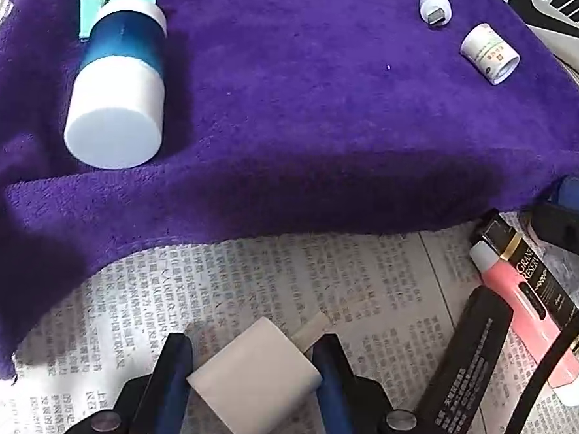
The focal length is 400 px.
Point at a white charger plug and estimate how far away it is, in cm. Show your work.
Pixel: (259, 381)
Edge pixels: (242, 332), (303, 402)
Size in pixels = √((303 - 242)² + (402 - 332)²) = 93 px
Real size ≈ 2.5 cm
Depth = focal length × real size / size in pixels = 400 × 2.5 / 93 = 10.8 cm
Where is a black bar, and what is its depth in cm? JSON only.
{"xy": [464, 368], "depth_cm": 12.3}
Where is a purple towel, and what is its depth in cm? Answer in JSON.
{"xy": [291, 116], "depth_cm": 17.1}
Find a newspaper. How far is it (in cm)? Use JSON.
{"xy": [259, 280], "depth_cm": 14.1}
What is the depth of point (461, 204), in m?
0.149
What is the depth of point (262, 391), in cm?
9.7
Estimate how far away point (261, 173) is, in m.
0.117
